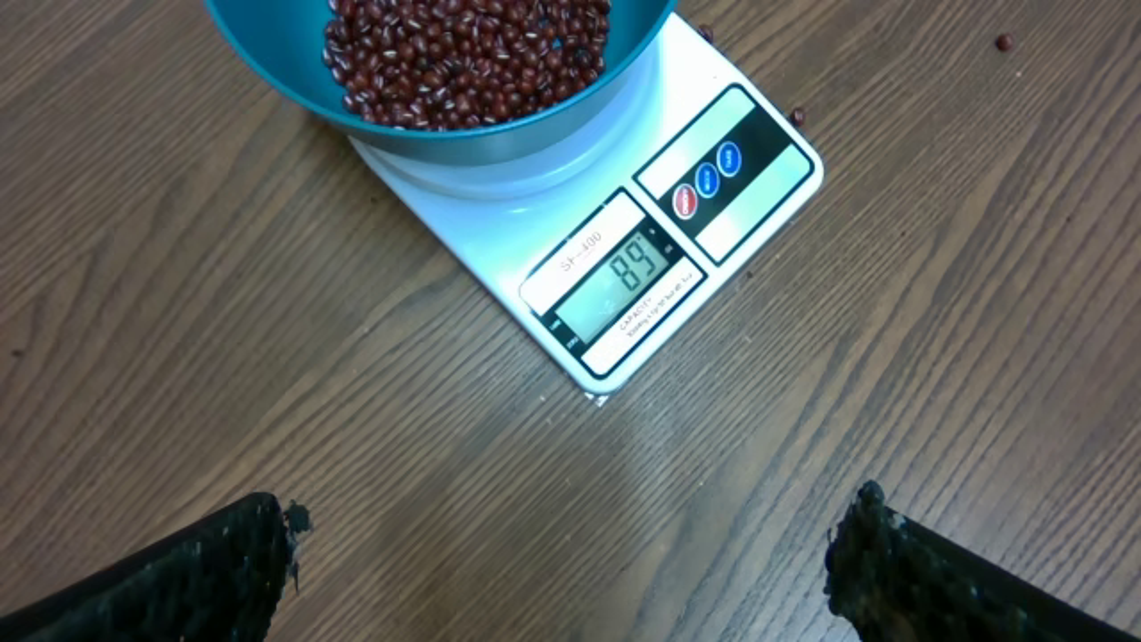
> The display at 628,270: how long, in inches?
Probably 2.0 inches.
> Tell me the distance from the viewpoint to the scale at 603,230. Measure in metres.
It's roughly 0.255 metres from the lens.
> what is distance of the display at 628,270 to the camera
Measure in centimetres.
Roughly 25.4 centimetres from the viewpoint.
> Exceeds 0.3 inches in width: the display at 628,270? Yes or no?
yes
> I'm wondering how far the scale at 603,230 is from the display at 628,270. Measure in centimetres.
Roughly 2.0 centimetres.
